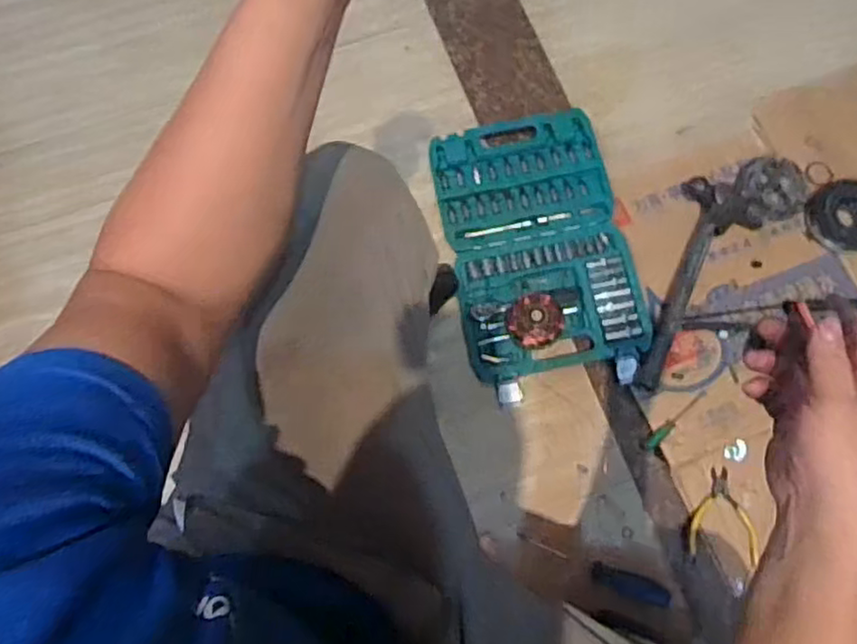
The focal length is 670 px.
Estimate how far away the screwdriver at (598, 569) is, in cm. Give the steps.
Edges: (518, 537), (669, 591)
True size parallel to the image plane ≈ 20.4 cm
Size in the image = √((669 - 518)² + (591 - 537)²) = 160 px
Distance = focal length · true size / size in the image = 670 · 20.4 / 160 = 85.4 cm
